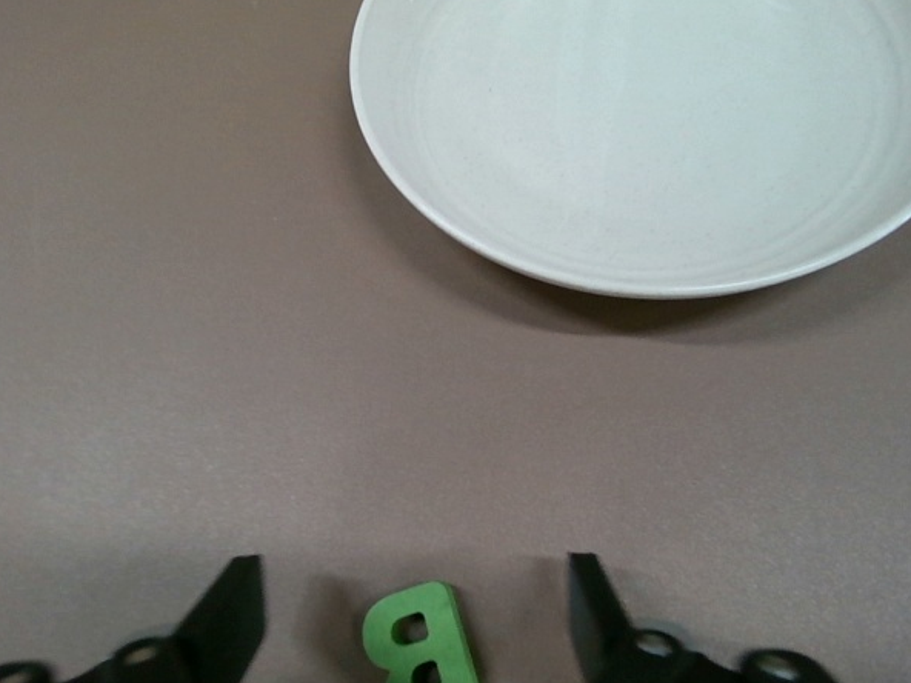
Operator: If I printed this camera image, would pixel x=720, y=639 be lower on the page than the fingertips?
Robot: yes
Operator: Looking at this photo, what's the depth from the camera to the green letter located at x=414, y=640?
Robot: approx. 0.158 metres
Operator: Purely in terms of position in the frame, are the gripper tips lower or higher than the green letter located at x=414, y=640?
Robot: higher
